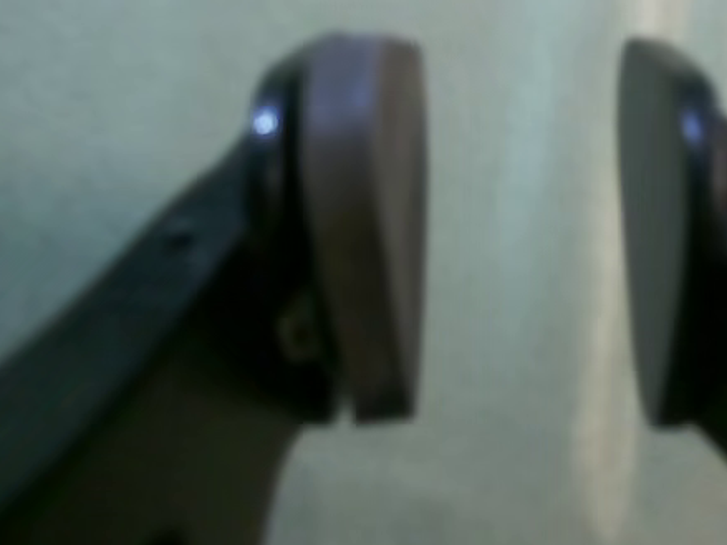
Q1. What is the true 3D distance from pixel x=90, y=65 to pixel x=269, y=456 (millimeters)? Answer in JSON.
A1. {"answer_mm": 132}

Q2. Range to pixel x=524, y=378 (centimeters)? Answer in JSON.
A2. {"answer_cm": 19.2}

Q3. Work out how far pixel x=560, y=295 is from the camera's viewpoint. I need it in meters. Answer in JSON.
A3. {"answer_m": 0.194}

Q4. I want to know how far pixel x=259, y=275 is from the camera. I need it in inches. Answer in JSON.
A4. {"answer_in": 3.5}

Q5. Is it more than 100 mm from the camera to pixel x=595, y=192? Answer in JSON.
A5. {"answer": true}

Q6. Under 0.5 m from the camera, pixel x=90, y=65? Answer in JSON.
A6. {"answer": true}

